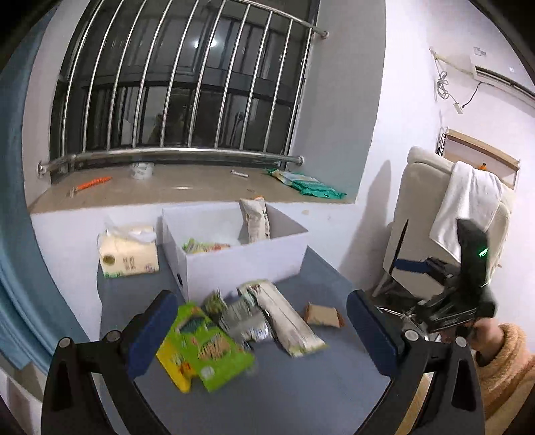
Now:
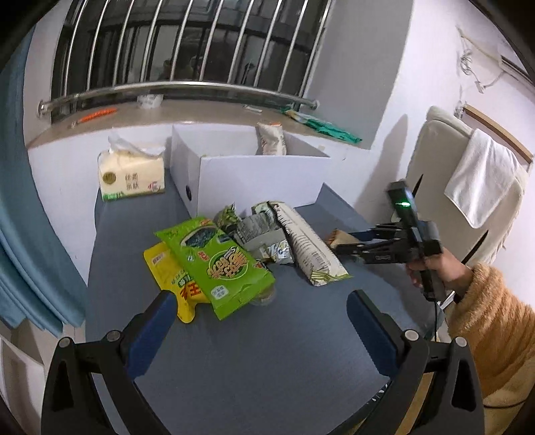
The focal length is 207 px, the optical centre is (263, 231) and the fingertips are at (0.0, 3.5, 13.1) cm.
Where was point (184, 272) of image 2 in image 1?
[180, 354]
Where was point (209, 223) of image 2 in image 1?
[198, 312]
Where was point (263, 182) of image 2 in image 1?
[247, 265]
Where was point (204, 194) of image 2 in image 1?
[192, 284]
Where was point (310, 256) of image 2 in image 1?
[287, 333]
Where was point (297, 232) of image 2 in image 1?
[276, 312]
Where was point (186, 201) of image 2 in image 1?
[179, 284]
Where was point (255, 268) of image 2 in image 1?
[237, 352]
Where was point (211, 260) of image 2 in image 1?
[200, 344]
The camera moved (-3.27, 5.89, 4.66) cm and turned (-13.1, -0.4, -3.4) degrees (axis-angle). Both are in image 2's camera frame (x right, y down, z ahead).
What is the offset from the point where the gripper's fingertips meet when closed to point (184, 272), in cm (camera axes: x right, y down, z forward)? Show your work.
In image 1: (180, 354)
Lens distortion: too large to triangulate
Depth ≈ 21.7 cm
Right of the camera ≈ -8.9 cm
Down from the camera ≈ 4.6 cm
From the fingertips = (right, down, depth) - fingertips = (-8.9, 4.6, 21.7) - (0.0, 3.5, 13.1) = (-8.9, 1.1, 8.6) cm
Would closing now pinch that exact spot? no
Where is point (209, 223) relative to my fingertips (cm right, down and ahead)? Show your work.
In image 1: (198, 312)
Lens distortion: too large to triangulate
Depth ≈ 26.7 cm
Right of the camera ≈ -7.2 cm
Down from the camera ≈ -1.1 cm
From the fingertips = (right, down, depth) - fingertips = (-7.2, -1.1, 26.7) - (0.0, 3.5, 13.1) = (-7.2, -4.6, 13.6) cm
Would closing now pinch that exact spot? no
